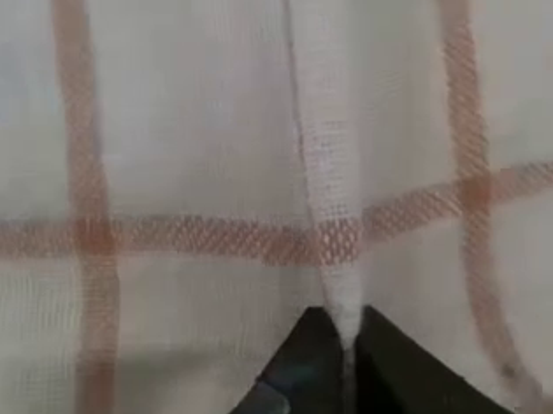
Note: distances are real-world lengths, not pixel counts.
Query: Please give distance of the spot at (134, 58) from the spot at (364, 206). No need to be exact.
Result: 0.05 m
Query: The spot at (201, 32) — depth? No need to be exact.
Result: 0.12 m
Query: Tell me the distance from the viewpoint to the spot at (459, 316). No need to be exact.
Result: 0.12 m
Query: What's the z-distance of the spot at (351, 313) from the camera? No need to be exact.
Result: 0.10 m
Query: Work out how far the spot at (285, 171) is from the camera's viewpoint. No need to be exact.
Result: 0.12 m
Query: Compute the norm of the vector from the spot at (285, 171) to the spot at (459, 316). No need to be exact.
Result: 0.05 m
